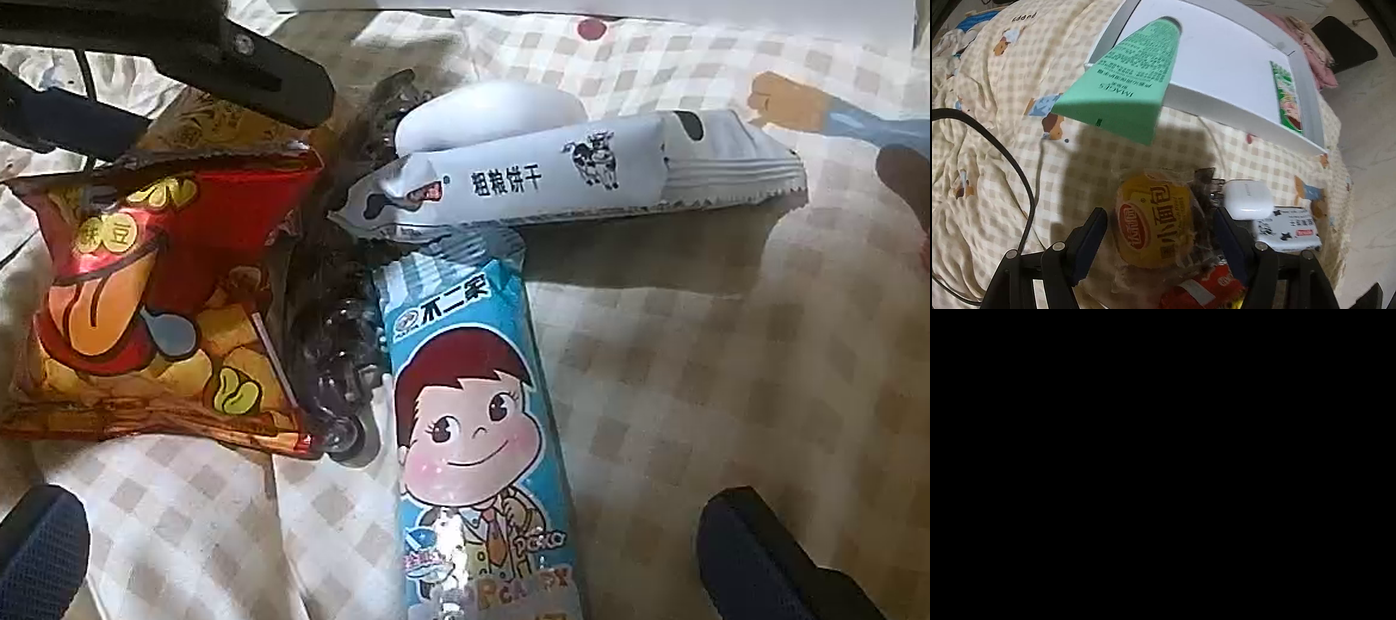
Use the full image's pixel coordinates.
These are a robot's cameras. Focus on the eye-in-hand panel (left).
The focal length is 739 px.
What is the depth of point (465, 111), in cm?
18.0
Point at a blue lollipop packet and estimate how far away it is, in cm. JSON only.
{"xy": [491, 535], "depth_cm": 13.2}
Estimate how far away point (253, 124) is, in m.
0.21
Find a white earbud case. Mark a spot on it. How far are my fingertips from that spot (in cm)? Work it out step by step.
Where the fingertips would meet: at (397, 484), depth ≈ 12.9 cm
White earbud case: at (491, 107), depth ≈ 17.6 cm
Forward = object depth - fingertip depth = 17.6 - 12.9 = 4.7 cm
Right of the fingertips ≈ 2.3 cm
Down from the fingertips ≈ -7.9 cm
Total distance = √(forward² + right² + down²) = √(4.7² + 2.3² + (-7.9)²) = 9.5 cm
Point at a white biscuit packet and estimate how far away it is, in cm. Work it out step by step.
Location: (563, 177)
Opposite edges: (563, 127), (572, 221)
Apparent size = √((572 - 563)² + (221 - 127)²) = 94 px
Actual size ≈ 1.7 cm
Distance = focal length × actual size / apparent size = 739 × 1.7 / 94 = 13.4 cm
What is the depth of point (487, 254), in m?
0.16
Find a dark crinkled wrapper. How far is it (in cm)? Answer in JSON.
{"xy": [335, 322], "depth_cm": 18.0}
